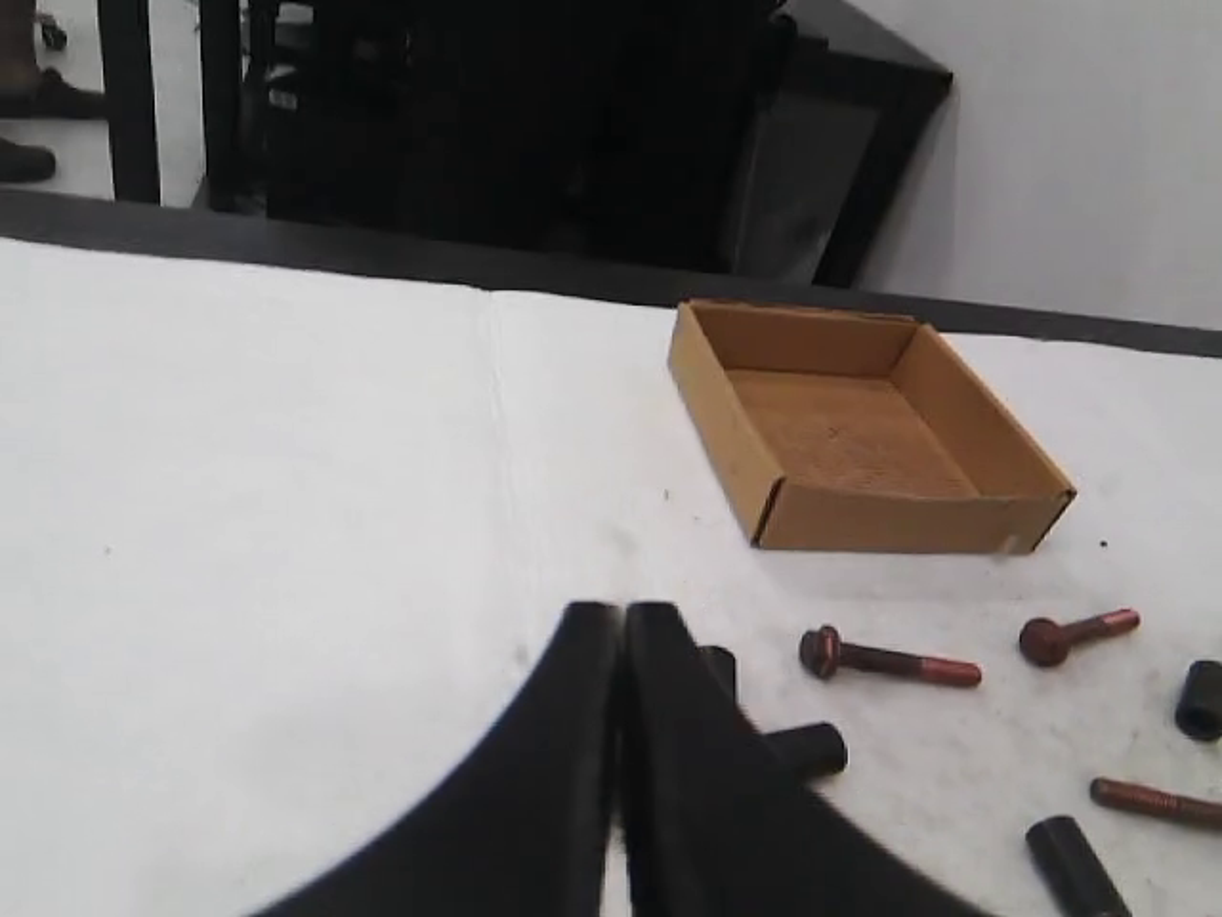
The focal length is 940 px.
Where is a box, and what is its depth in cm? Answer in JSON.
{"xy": [900, 518], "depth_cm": 41.9}
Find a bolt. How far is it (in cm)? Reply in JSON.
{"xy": [888, 660], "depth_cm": 36.5}
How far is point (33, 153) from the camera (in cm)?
203.6
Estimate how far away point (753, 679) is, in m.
0.355
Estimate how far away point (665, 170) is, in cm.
125.0
